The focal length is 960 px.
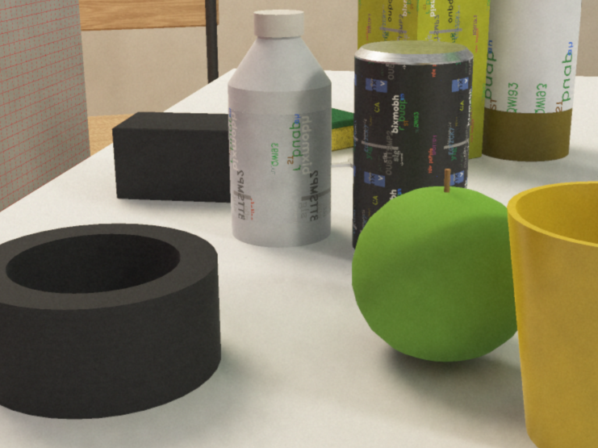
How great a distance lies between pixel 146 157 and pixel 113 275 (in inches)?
8.62

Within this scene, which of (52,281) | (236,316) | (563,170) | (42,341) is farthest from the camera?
(563,170)

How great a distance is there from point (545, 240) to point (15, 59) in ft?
3.002

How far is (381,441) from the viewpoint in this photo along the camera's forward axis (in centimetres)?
36.8

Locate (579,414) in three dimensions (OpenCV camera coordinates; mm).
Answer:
(100, 68, 340)

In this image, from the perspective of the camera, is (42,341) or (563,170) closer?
(42,341)

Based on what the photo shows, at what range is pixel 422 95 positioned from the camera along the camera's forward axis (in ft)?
1.675

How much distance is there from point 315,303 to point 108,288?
107 mm

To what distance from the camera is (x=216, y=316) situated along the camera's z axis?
42.3cm

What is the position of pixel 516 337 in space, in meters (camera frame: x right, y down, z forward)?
(0.104, 0.054, 0.458)

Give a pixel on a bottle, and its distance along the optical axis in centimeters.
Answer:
(280,138), 56.2 centimeters

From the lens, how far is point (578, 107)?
0.991 m

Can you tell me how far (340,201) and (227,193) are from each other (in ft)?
0.262

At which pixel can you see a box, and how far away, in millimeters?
(173, 157), 669 millimeters

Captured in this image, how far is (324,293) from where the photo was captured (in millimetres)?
513

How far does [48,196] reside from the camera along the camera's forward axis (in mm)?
692

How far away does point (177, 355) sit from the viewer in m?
0.396

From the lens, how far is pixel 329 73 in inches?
47.90

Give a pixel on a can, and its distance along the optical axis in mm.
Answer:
[408,121], 515 mm
